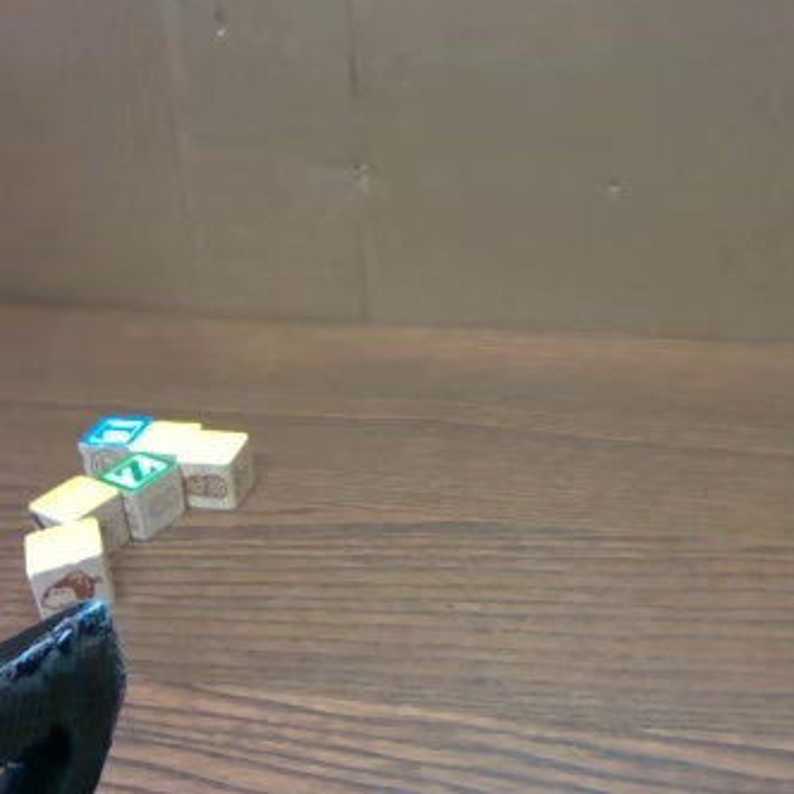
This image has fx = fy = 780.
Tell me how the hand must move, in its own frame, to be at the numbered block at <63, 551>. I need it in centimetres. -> Move 18.8 cm to the left, 14.5 cm down and 19.9 cm forward.
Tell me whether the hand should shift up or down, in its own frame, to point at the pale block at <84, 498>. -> To aim directly at the pale block at <84, 498>, the end effector must shift, in its own frame, down.
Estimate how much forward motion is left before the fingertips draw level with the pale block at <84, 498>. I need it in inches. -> The pale block at <84, 498>: 9.4 in.
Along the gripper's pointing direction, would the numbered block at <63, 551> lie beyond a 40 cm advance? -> No
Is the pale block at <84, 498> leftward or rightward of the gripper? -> Should be left.
